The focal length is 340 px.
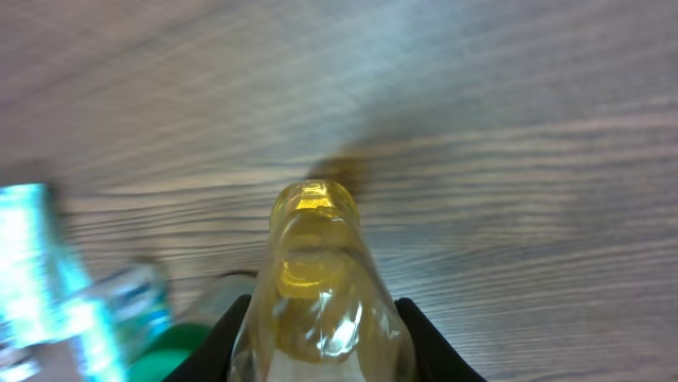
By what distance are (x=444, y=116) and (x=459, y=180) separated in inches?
1.53

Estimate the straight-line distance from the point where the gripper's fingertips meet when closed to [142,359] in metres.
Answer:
0.128

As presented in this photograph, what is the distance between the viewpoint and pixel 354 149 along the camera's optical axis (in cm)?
20.8

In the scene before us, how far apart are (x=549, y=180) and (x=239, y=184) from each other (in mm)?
187

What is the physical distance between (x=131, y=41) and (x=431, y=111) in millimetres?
190

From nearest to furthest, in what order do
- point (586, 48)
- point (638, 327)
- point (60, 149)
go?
point (586, 48)
point (638, 327)
point (60, 149)

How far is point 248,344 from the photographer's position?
0.246 ft

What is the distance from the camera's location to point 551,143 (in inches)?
7.49

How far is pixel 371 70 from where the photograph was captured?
0.196 metres

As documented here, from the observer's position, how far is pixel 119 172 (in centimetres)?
23.7

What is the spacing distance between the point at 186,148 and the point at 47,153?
0.360 feet

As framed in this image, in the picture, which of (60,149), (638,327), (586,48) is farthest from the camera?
(60,149)

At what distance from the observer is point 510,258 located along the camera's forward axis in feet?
0.684

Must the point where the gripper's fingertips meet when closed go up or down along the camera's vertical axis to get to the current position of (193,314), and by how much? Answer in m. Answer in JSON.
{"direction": "down", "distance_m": 0.036}

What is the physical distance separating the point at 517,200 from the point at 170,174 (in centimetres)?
22.1

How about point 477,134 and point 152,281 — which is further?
point 152,281

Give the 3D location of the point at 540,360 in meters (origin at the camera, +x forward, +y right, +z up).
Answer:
(0.220, 0.133, -0.111)

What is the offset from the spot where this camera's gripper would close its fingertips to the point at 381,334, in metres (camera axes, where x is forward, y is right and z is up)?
(-0.011, 0.011, -0.001)

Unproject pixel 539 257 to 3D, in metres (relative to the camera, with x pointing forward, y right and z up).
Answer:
(0.205, 0.123, -0.041)

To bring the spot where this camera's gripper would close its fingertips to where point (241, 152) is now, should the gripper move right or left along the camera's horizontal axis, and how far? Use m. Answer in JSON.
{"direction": "left", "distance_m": 0.061}

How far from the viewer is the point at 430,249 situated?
215mm

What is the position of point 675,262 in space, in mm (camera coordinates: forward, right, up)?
(194, 193, -42)

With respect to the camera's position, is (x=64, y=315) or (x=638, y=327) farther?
(x=64, y=315)

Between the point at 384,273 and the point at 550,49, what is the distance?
0.520 feet

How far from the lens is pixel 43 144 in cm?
24.1

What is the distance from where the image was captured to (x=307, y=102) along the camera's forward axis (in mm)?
206

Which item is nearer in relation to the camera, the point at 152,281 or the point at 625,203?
the point at 625,203
